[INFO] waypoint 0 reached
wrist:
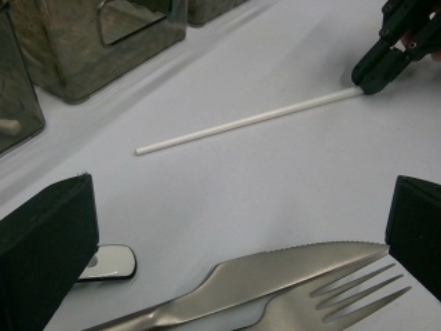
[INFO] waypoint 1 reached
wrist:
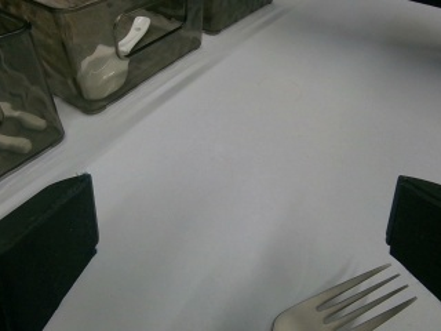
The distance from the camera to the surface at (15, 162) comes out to 0.180 m.
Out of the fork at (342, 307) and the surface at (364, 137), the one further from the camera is the surface at (364, 137).
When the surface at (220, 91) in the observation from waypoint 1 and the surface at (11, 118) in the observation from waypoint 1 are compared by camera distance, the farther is the surface at (220, 91) in the observation from waypoint 1.
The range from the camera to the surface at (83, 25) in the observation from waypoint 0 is 0.189 m.
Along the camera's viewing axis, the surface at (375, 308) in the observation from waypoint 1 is 0.147 m out.
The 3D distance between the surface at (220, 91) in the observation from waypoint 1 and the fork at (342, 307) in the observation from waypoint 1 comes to 0.186 m.
